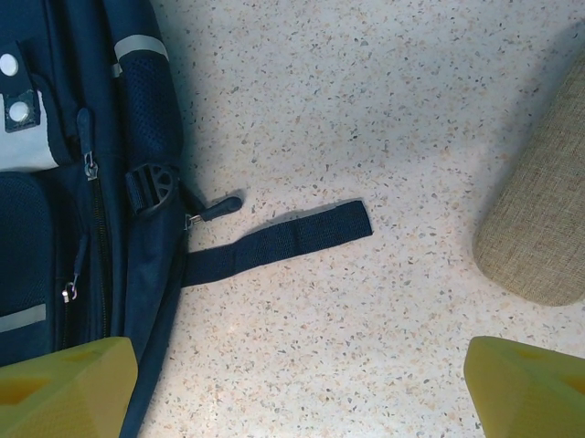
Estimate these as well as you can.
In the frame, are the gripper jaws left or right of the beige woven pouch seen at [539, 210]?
Left.
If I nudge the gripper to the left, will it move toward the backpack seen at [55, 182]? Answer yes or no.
Yes.
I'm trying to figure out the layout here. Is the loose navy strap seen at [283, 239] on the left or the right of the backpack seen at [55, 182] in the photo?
Right.
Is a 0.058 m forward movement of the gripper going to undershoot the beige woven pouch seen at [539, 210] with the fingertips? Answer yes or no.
Yes.
